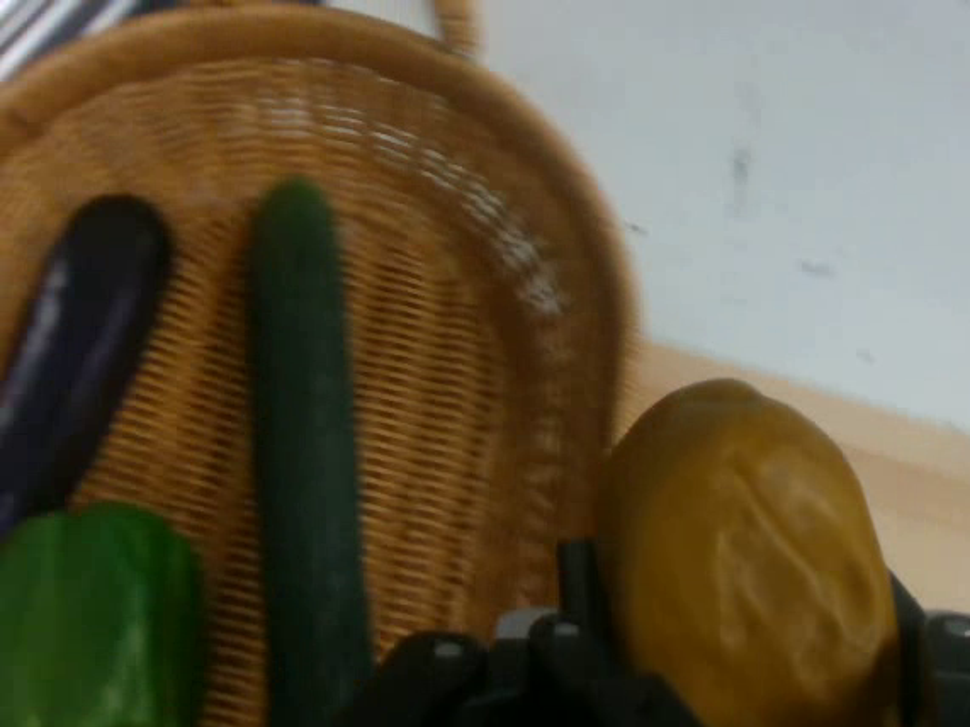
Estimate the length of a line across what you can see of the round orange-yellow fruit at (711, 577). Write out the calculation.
True size ≈ 4.0 cm
Opposite edges: (611, 593), (881, 552)
Size in pixels = √((881 - 611)² + (593 - 552)²) = 273 px
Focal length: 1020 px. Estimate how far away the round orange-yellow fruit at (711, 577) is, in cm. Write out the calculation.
Depth = focal length · true size / size in pixels = 1020 · 4.0 / 273 = 14.9 cm
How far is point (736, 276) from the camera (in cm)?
45.6
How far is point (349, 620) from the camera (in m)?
0.345
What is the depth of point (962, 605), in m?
0.413
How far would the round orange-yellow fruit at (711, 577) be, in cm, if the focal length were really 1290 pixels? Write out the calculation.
Depth = focal length · true size / size in pixels = 1290 · 4.0 / 273 = 18.9 cm
